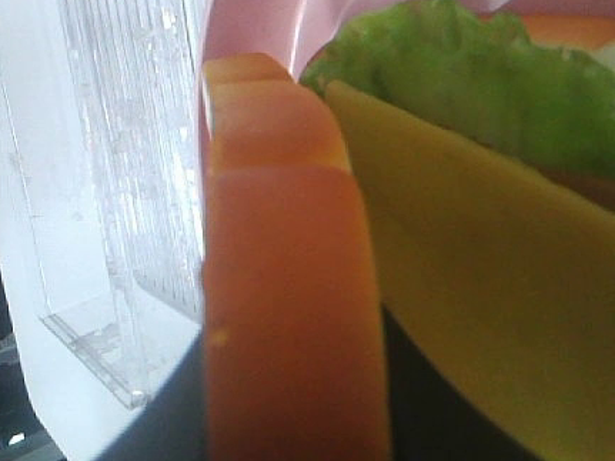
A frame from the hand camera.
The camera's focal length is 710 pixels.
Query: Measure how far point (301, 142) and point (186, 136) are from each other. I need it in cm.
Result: The distance is about 21.1 cm.
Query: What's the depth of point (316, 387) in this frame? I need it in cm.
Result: 7.7 cm.
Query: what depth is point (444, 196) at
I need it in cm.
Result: It's roughly 13.0 cm from the lens.
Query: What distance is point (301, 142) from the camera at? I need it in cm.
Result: It's about 9.3 cm away.
